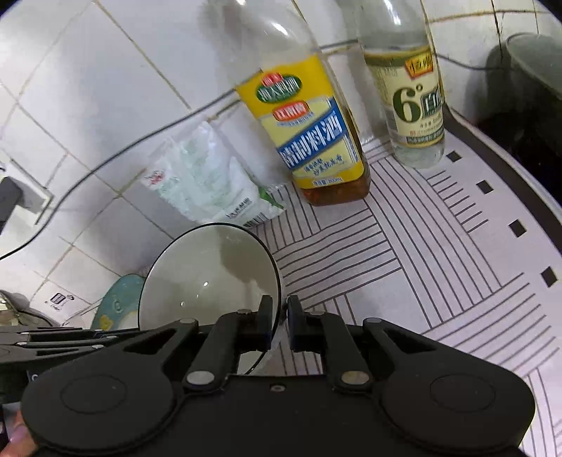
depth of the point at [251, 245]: 15.7cm
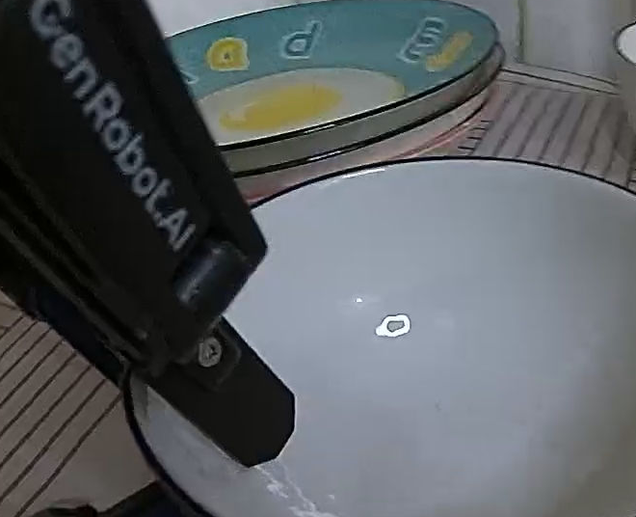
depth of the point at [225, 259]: 8.6cm
